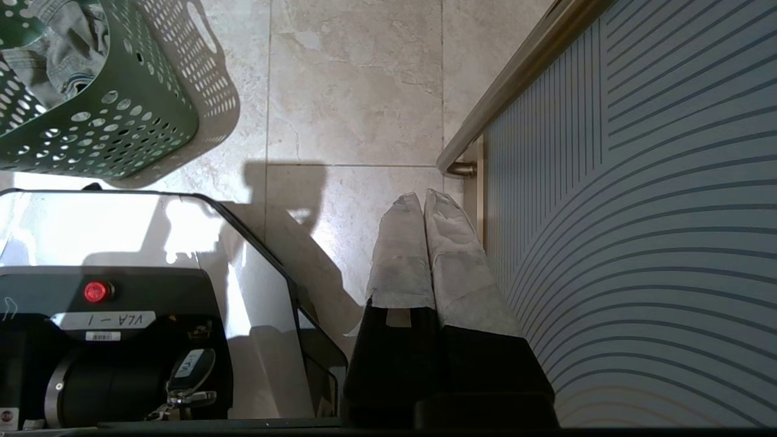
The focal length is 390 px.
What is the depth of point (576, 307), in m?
0.34
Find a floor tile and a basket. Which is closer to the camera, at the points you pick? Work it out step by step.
Floor tile: pixel (357, 49), depth ~ 74.0 cm
Basket: pixel (125, 123), depth ~ 51.7 cm
Compare the depths: 51.7 < 74.0
Closer to the camera: basket
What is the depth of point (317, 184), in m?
0.72
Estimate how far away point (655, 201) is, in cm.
24.9
